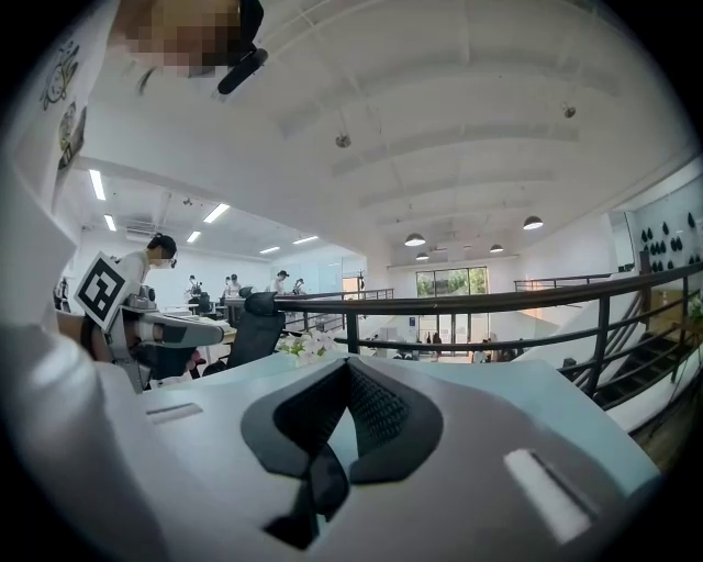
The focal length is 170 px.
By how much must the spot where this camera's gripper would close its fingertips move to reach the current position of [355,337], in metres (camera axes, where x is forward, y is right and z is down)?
(0.779, 0.048, 0.286)

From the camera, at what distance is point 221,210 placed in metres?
3.010

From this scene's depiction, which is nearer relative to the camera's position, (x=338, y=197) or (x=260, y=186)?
(x=260, y=186)

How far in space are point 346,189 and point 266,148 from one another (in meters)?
2.552

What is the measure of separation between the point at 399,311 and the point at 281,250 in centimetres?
644.7

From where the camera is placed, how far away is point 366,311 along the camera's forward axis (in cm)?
85.6

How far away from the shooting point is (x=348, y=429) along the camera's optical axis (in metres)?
0.301

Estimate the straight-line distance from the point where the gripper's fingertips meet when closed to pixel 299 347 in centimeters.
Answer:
49.6

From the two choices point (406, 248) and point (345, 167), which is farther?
point (406, 248)

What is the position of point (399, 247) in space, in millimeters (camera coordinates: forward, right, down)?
(6935, 2223, -1257)

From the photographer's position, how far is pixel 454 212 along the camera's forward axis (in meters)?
4.597

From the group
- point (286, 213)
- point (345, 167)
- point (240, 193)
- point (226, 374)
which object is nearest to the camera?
point (226, 374)

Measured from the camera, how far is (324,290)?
608.0cm

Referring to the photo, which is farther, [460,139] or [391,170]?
[391,170]

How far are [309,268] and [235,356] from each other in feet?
17.865

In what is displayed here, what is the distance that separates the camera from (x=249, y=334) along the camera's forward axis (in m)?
1.029

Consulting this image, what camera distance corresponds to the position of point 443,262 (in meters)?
6.150

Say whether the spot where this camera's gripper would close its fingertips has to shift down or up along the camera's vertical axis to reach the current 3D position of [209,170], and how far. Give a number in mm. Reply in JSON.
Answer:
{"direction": "up", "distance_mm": 1316}

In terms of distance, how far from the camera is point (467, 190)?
367.7cm

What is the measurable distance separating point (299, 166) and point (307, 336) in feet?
10.749

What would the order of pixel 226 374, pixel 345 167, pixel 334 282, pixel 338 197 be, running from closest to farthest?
1. pixel 226 374
2. pixel 345 167
3. pixel 338 197
4. pixel 334 282

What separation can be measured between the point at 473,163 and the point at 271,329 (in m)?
4.855

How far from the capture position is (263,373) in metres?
0.563

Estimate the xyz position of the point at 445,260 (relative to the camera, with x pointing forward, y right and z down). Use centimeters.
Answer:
(617.1, 397.4, -64.5)

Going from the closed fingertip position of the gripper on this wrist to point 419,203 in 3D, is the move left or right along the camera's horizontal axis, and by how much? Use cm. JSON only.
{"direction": "right", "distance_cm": 218.8}

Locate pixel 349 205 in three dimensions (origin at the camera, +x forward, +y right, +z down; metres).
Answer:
(4.599, 0.056, -2.060)

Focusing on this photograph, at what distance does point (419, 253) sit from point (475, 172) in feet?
12.611
